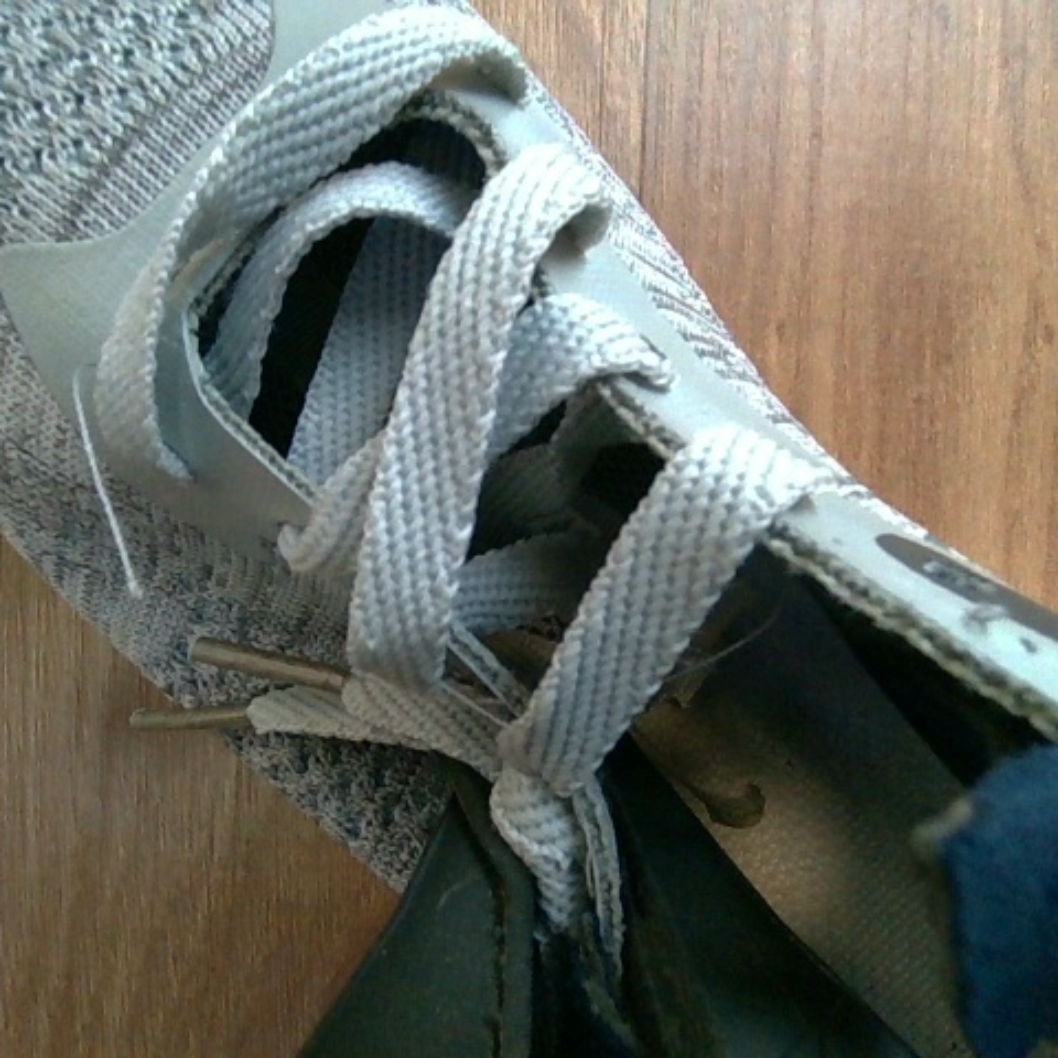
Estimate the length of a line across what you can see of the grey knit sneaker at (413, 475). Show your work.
Physical size ≈ 8.4 cm
Edge pixels: (193, 708), (651, 225)
Apparent size = √((651 - 193)² + (708 - 225)²) = 666 px
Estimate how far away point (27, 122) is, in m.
0.09
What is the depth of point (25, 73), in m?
0.09
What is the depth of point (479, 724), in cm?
7.1
